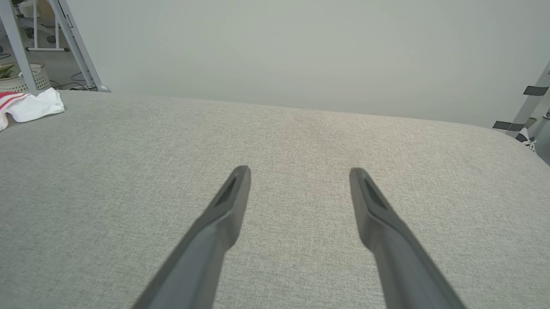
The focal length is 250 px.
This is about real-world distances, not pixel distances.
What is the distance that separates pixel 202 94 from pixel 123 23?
10.57 inches

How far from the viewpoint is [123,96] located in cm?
50.0

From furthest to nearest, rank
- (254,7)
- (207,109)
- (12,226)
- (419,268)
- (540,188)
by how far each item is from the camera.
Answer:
(254,7) > (207,109) > (540,188) > (12,226) > (419,268)

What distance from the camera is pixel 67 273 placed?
21.9cm

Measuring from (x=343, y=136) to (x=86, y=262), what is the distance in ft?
1.10

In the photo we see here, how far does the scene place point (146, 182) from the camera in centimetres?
29.6

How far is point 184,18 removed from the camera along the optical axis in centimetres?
60.7

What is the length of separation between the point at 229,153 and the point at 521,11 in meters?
0.59

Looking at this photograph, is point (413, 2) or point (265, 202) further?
point (413, 2)

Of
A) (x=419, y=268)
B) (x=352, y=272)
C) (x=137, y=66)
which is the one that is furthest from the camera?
(x=137, y=66)

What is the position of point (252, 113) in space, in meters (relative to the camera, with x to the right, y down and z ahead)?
(-0.039, -0.071, 0.438)

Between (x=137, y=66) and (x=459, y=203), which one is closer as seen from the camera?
(x=459, y=203)

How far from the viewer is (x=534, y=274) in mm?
207

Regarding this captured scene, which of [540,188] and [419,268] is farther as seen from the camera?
[540,188]

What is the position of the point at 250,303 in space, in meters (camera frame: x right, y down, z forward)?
(-0.019, 0.117, 0.198)

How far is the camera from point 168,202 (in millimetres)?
272

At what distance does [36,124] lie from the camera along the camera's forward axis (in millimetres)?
408

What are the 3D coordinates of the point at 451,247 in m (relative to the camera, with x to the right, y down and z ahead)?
(0.170, 0.090, 0.228)

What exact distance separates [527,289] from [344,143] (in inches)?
9.57

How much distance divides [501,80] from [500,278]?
1.617 feet

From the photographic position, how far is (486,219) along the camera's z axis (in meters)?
0.25

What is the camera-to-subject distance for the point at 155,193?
0.28 metres

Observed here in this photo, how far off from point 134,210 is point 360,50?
0.52 meters
